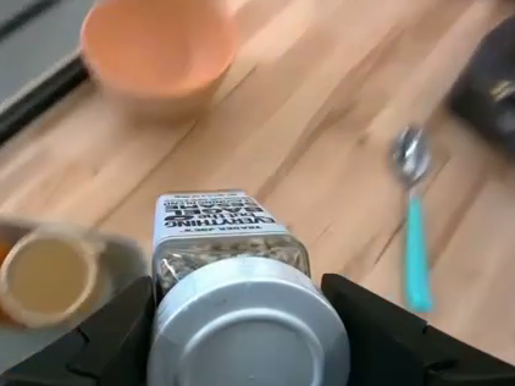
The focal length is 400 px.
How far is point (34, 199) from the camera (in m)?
0.383
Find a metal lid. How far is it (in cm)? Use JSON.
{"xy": [248, 371], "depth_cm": 8.2}
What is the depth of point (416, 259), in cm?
36.1
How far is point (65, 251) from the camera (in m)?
0.247
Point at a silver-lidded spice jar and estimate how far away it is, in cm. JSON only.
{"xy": [215, 226], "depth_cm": 11.6}
